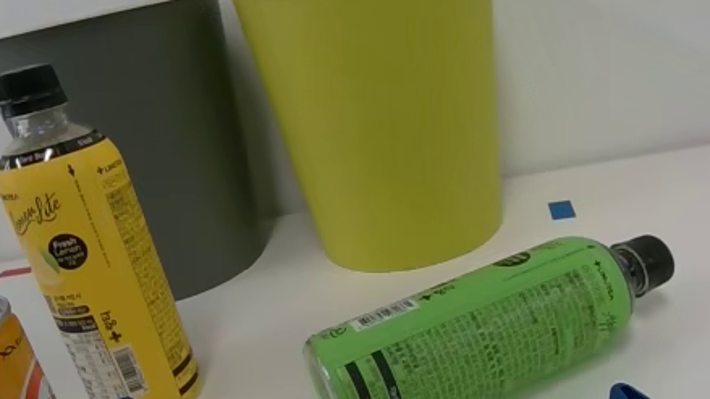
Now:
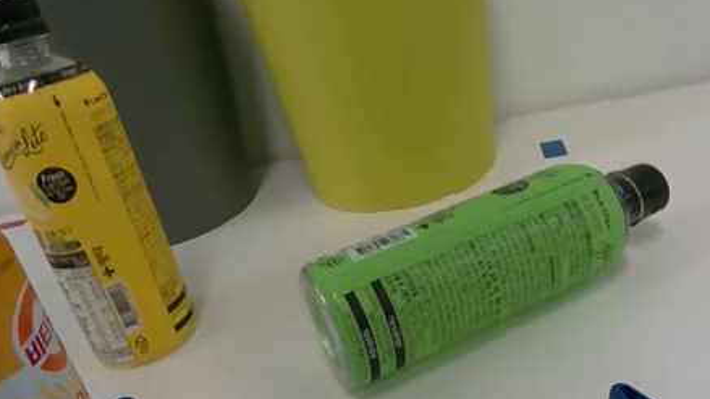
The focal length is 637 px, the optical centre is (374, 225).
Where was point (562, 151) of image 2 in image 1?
[570, 212]
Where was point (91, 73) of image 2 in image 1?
[106, 141]
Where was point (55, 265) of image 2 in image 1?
[63, 329]
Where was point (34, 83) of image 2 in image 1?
[50, 152]
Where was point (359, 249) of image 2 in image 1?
[362, 320]
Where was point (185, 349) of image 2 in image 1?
out of view
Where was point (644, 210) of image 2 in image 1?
[649, 283]
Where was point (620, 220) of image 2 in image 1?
[623, 291]
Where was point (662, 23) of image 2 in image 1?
[669, 85]
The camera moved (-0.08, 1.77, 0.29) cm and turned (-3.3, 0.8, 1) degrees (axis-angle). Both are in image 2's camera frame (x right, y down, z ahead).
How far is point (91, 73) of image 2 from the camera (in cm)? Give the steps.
In image 1: (106, 141)
Lens distortion: small
Corrected for the turn = (106, 141) rotated by (3.3, -0.8, -1) degrees = (91, 108)
Disparity in y = 108 − 73 = 35 px
Pixels from centre = 108 − 225 = -117 px
Depth = (focal length × move down − pixels from centre × move ahead) ÷ disparity = (637 × 1.77 − (-117) × 0.29) ÷ 35 = (1127.49 − (-33.93)) ÷ 35 = 1161.42 ÷ 35 = 33.2 cm
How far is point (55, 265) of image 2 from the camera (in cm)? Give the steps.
In image 1: (63, 329)
Lens distortion: small
Corrected for the turn = (63, 329) rotated by (3.3, -0.8, -1) degrees = (56, 298)
Disparity in y = 298 − 265 = 33 px
Pixels from centre = 298 − 225 = 73 px
Depth = (focal length × move down − pixels from centre × move ahead) ÷ disparity = (637 × 1.77 − 73 × 0.29) ÷ 33 = (1127.49 − 21.17) ÷ 33 = 1106.32 ÷ 33 = 33.5 cm
